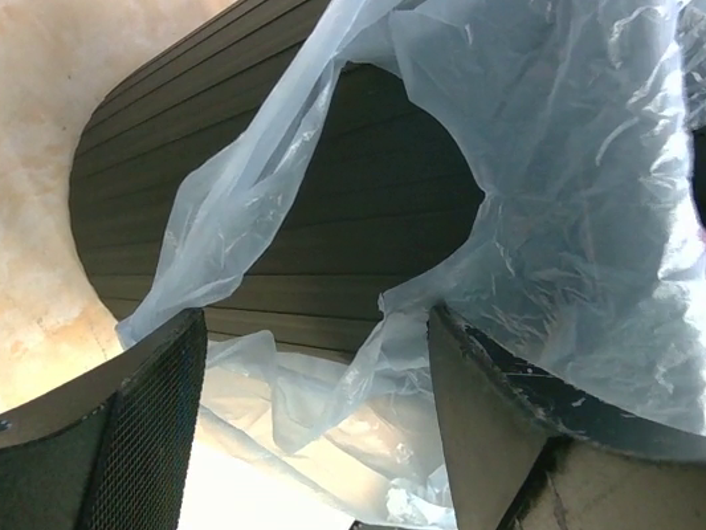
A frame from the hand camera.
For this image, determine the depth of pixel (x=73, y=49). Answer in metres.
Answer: Pixel (x=73, y=49) sits about 0.294 m away.
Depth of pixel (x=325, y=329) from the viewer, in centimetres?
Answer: The depth is 17.7 cm.
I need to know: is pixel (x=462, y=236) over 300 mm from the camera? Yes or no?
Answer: no
